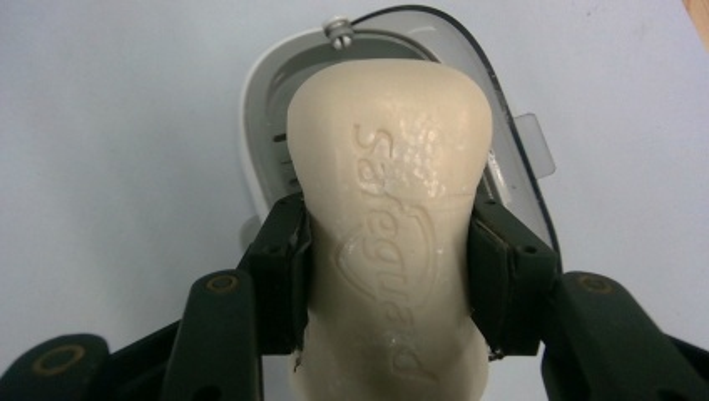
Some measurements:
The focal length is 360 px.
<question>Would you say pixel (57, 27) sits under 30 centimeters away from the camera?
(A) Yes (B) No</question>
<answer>(A) Yes</answer>
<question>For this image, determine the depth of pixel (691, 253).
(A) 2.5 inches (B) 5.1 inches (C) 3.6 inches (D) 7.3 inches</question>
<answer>(D) 7.3 inches</answer>
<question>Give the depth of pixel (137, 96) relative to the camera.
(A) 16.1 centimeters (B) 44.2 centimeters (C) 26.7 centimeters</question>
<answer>(A) 16.1 centimeters</answer>
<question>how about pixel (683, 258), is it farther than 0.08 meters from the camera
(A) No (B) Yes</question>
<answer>(B) Yes</answer>
